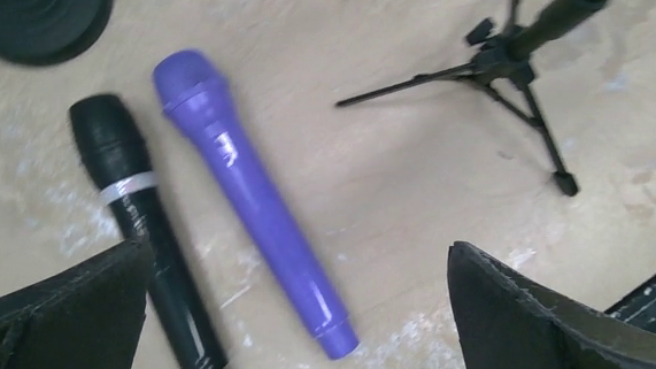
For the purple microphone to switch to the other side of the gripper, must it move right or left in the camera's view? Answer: Right.
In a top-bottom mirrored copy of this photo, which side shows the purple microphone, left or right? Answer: Left.
